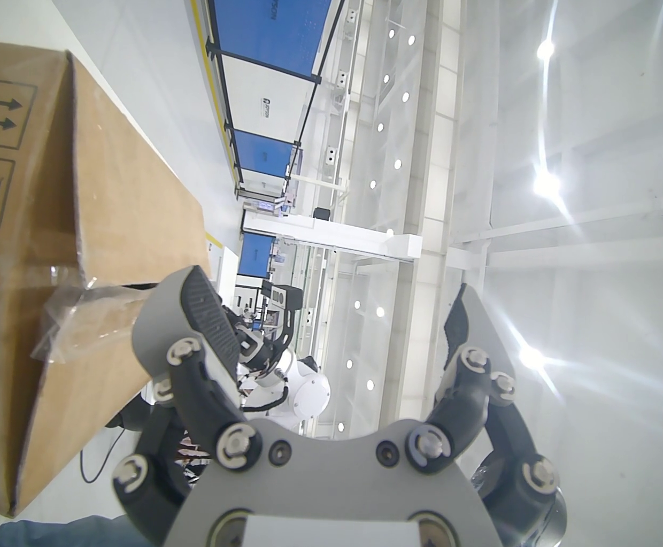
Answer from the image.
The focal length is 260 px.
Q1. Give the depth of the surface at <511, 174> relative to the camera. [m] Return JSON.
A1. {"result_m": 3.92}

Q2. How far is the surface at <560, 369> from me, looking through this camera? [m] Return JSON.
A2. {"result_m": 3.02}

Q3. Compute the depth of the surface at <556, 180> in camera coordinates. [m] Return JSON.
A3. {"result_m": 3.31}

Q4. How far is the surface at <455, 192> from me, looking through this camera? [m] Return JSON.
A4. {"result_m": 4.94}

